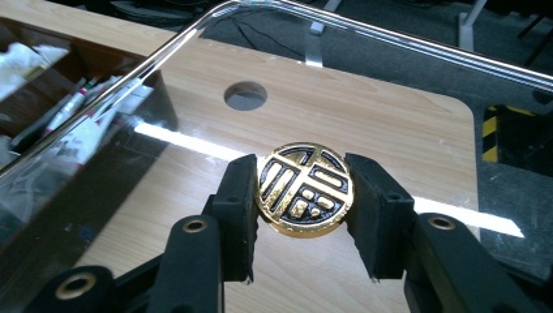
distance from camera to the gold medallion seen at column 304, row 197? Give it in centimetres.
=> 8.7 cm.
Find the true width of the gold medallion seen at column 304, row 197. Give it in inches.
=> 1.2 in.
